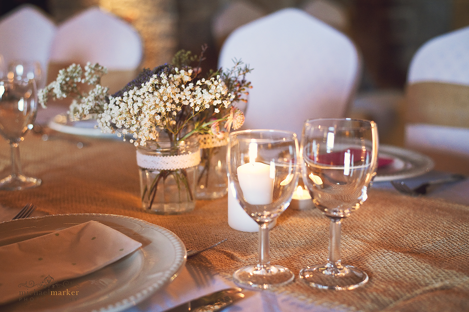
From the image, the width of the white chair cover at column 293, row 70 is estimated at 0.38 metres.
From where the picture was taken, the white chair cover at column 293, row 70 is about 1.78 metres away.
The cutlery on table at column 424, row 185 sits 1.12 metres from the camera.
